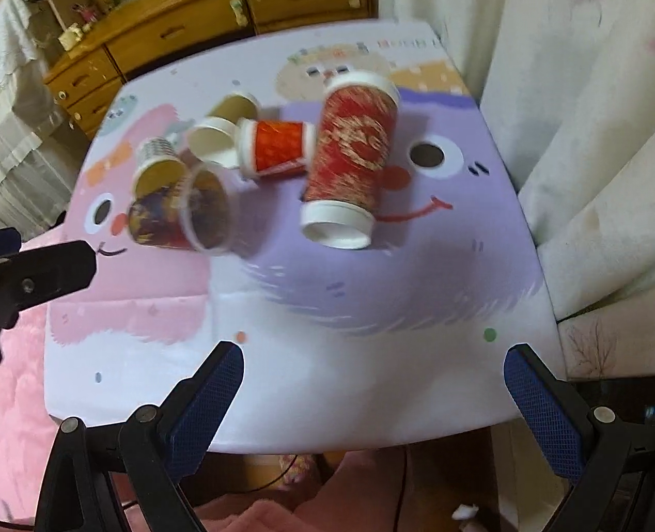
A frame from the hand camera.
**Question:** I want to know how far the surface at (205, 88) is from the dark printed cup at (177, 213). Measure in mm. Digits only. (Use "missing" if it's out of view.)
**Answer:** 345

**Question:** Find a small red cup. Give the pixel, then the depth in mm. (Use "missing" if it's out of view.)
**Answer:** (276, 149), 321 millimetres

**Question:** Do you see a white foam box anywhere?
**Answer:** No.

